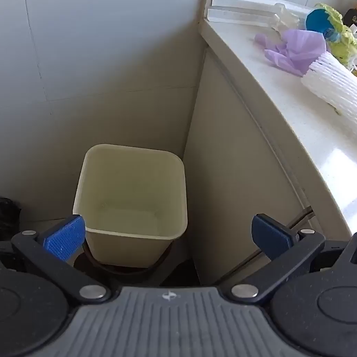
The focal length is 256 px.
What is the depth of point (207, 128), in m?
0.562
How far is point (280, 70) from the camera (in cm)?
33.8
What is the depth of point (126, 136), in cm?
64.7
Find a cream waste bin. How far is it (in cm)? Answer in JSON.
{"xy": [132, 198], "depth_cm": 67.2}
